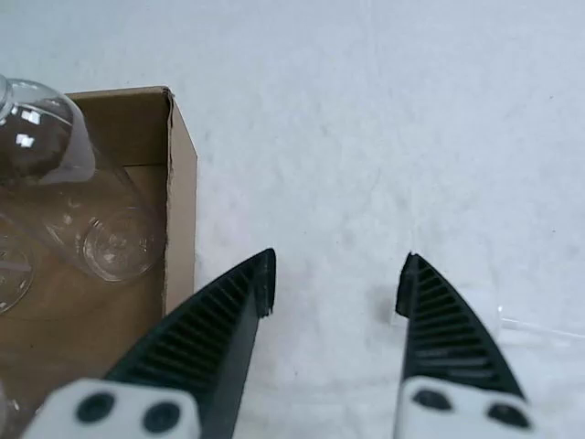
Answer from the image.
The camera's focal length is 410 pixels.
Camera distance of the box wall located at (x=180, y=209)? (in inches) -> Approx. 7.3 inches.
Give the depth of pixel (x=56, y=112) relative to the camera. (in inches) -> Approx. 5.0 inches.
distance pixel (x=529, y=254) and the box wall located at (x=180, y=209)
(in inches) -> Approx. 6.7 inches.
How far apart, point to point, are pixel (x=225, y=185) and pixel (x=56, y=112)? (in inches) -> Approx. 4.2 inches.
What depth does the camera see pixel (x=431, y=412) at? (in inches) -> Approx. 2.9 inches.
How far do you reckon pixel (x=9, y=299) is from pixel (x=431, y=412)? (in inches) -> Approx. 8.2 inches.
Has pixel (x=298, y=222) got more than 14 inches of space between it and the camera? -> No.
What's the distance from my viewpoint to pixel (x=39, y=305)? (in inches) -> Approx. 7.9 inches.
